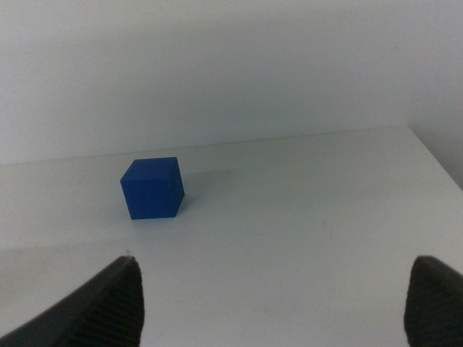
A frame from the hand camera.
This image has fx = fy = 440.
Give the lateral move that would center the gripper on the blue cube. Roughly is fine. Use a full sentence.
Compared with the fingertips, the blue cube sits off to the side by 0.11m to the left.
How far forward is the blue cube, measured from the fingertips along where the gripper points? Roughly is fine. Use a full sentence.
Only counting the approach direction, the blue cube is forward of the fingertip plane by 0.33m.
